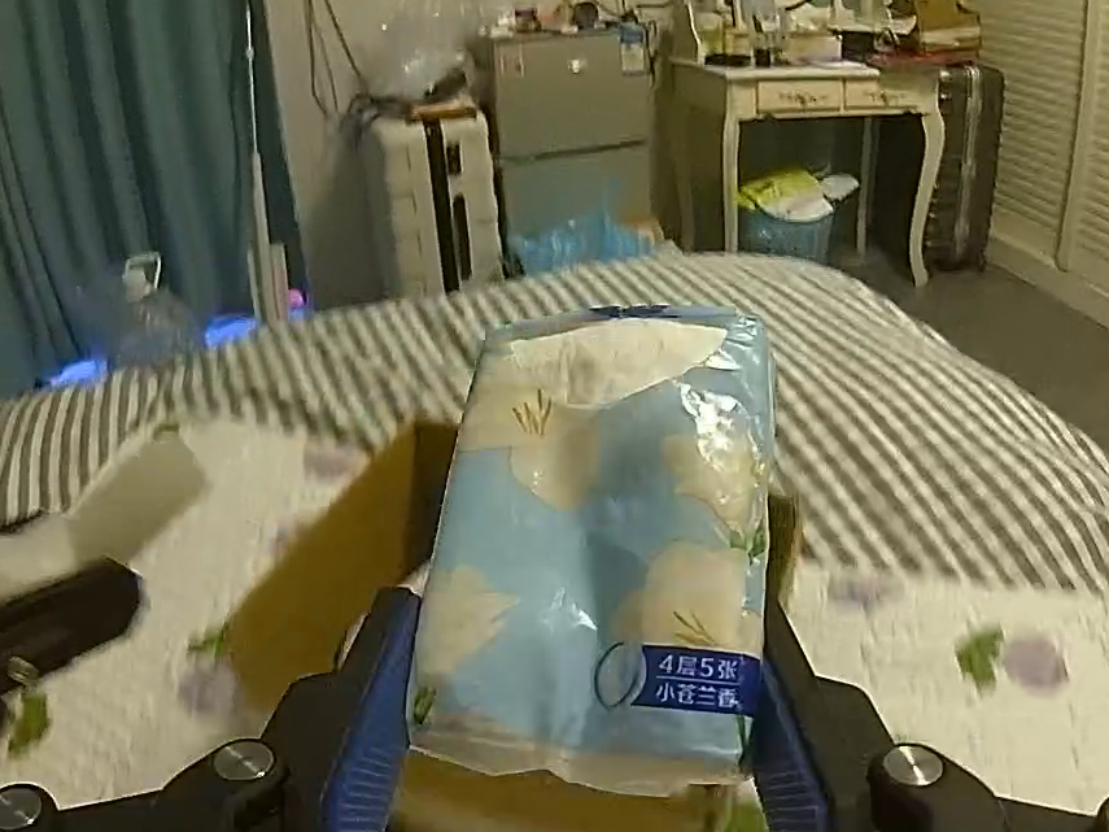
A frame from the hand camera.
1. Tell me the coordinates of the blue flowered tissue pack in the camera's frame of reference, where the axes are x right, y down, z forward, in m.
(0.003, 0.021, 0.108)
